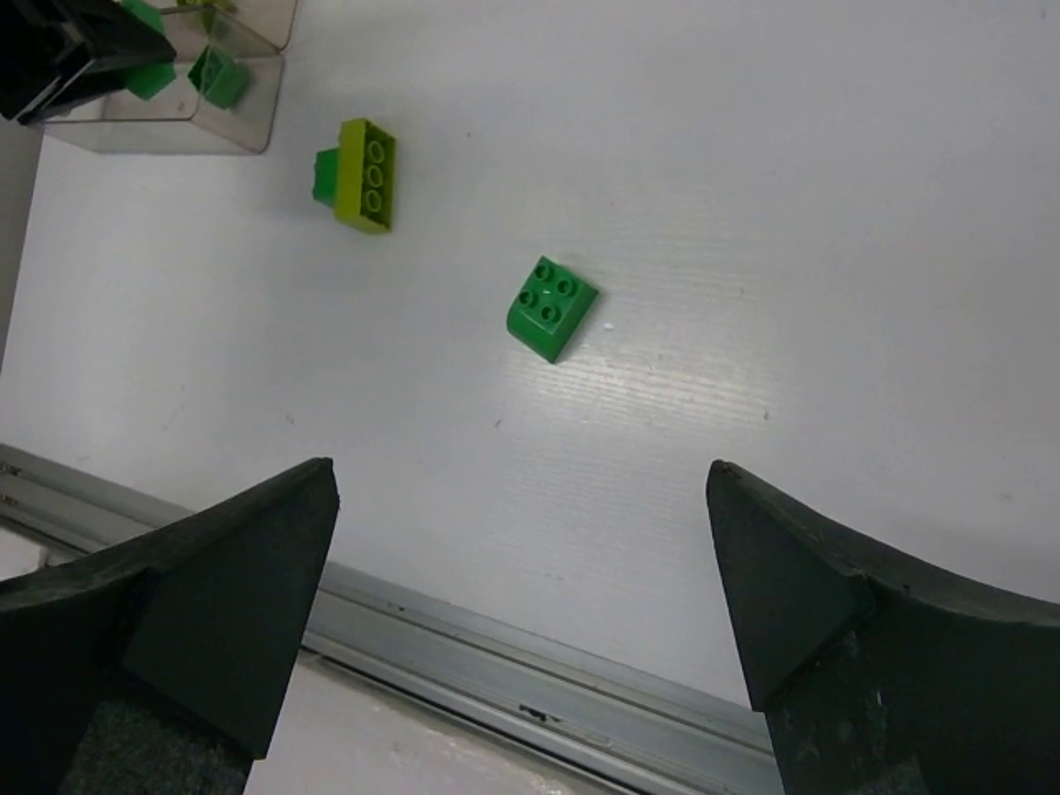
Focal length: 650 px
If someone pokes the right side of the green brick @ 219,78 from the camera's perspective, does it slide closer or farther with respect to the green lego @ 547,313?
Answer:
Farther
If the items were listed from top to bottom as they appear in the image, would the green brick @ 219,78 come before the green lego @ 547,313?
Answer:
Yes
Which way would a fan aimed from the green brick @ 219,78 at the green lego @ 547,313 push the air, right or left as seen by the camera?
Answer:
Right
If this image loads line by line from the bottom up, which of the green brick @ 219,78 or the green lego @ 547,313 appears on screen first?
Answer:
The green lego
